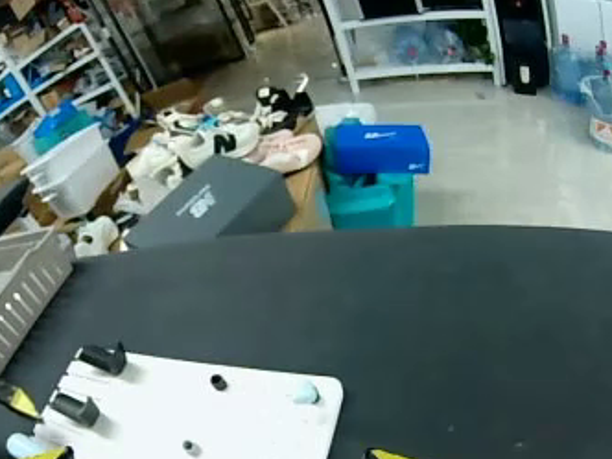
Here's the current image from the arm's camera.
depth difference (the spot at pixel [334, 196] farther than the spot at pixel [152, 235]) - 0.56 m.
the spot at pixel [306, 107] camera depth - 1.33 m.
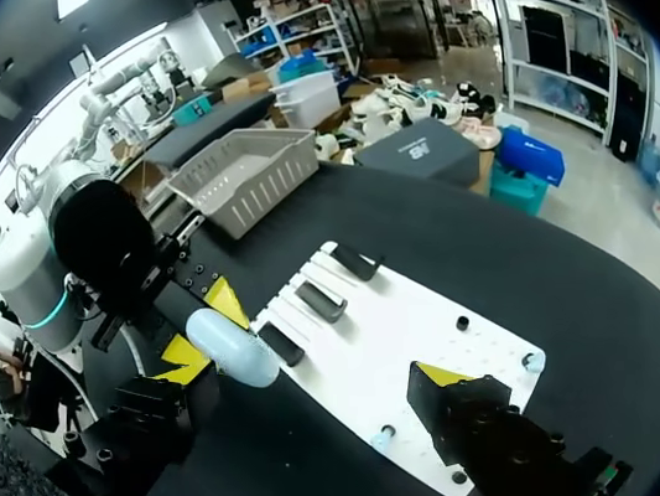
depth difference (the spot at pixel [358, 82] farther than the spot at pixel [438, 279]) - 2.23 m.
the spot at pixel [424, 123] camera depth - 0.71 m.
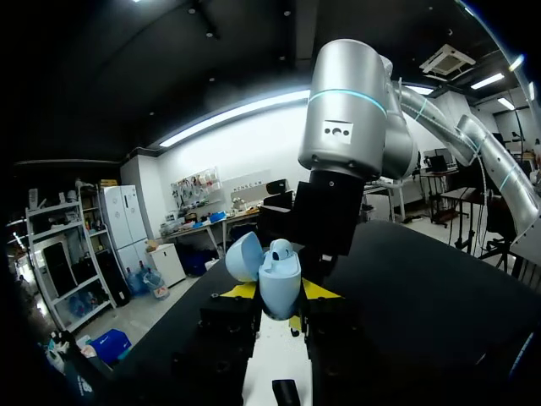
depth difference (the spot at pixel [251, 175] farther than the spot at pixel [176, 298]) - 1.25 m.
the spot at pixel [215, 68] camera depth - 2.06 m.
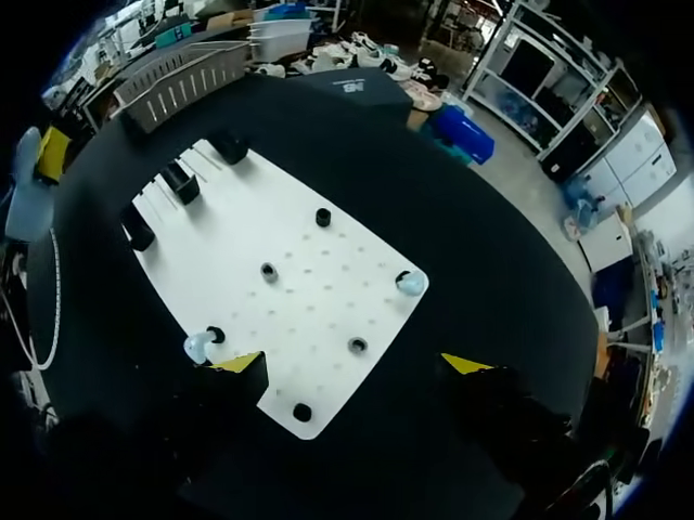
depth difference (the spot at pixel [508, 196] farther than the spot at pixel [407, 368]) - 1.25 m.
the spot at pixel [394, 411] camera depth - 0.15 m.
